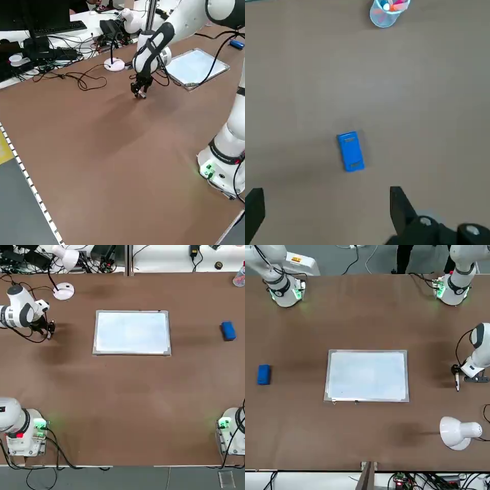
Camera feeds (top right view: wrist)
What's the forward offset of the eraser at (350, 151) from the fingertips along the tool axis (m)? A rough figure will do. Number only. 0.43
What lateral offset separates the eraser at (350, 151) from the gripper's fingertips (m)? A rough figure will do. right by 0.03
